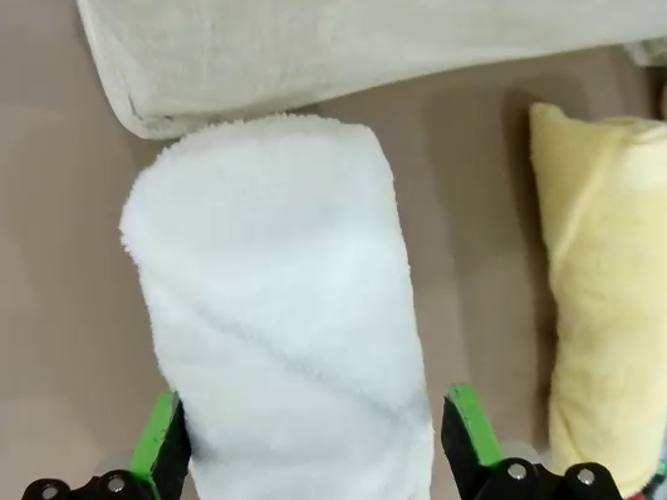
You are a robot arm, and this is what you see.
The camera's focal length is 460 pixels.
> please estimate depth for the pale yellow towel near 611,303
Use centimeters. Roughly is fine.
18 centimeters.
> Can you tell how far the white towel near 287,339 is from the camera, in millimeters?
112 millimeters.
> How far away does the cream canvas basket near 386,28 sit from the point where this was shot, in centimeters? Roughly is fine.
9 centimeters.
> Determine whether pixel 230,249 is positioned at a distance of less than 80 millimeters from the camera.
No.
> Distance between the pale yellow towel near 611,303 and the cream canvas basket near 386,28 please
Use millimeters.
166 millimeters.
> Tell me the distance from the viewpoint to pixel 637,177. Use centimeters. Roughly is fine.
16 centimeters.
